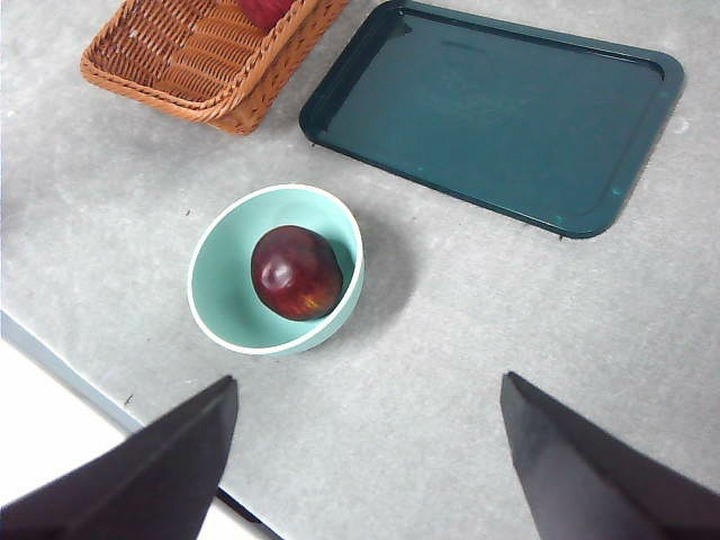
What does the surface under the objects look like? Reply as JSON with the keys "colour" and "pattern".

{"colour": "grey", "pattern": "mottled"}

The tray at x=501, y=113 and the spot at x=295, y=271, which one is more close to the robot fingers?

the spot at x=295, y=271

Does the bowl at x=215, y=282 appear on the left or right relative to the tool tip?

left

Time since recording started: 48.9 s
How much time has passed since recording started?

48.9 s

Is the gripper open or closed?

It is open.

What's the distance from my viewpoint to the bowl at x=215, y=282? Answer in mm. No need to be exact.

352 mm

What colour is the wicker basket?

The wicker basket is orange-brown.

